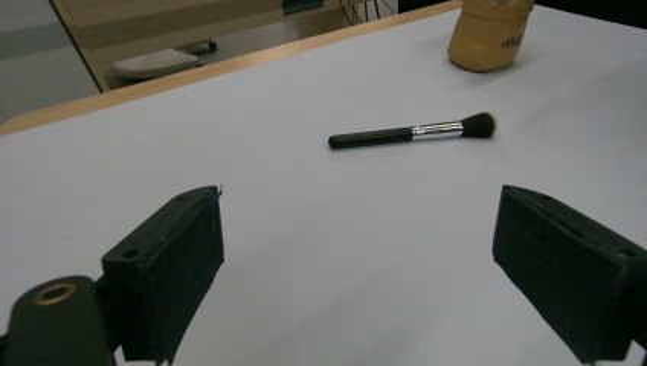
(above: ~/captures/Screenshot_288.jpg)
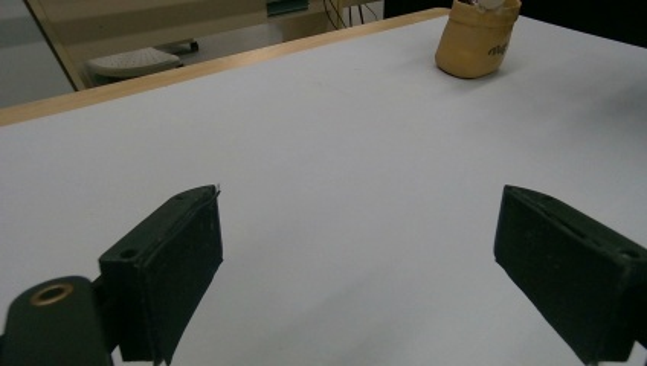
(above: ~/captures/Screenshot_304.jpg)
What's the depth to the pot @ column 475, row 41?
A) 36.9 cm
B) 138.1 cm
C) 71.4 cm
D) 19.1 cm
A
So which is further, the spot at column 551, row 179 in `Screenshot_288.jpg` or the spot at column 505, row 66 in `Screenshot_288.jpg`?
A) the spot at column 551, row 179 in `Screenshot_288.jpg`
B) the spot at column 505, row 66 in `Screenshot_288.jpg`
B
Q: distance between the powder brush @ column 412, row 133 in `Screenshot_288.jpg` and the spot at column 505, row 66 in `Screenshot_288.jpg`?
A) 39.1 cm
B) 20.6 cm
B
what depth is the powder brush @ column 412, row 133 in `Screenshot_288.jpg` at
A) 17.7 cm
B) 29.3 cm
B
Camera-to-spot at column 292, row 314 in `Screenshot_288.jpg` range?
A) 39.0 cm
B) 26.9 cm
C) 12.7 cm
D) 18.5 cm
D
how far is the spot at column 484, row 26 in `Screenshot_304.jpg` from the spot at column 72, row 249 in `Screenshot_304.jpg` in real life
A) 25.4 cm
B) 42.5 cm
B
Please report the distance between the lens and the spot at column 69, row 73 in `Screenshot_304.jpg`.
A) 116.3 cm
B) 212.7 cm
A
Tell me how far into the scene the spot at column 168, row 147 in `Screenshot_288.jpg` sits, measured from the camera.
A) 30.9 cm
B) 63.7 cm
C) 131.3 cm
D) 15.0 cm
A
